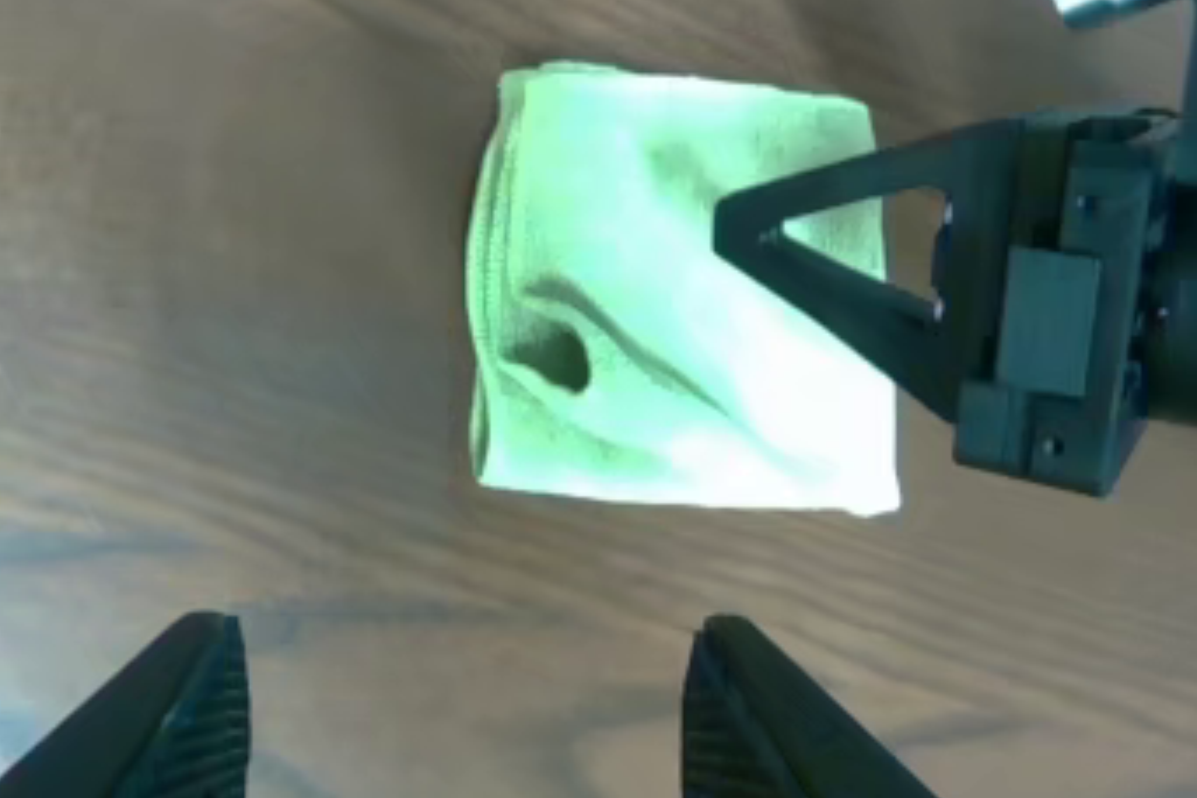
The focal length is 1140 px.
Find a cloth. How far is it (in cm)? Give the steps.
Position in the image: (670, 390)
Edge pixels: (676, 501), (695, 81)
Size in pixels = sqrt((695 - 676)^2 + (501 - 81)^2) = 420 px
Physical size: about 13.6 cm
Depth = focal length * physical size / size in pixels = 1140 * 13.6 / 420 = 36.9 cm
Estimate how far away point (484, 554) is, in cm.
36.0
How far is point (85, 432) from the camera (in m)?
0.334
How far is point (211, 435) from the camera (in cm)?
34.4
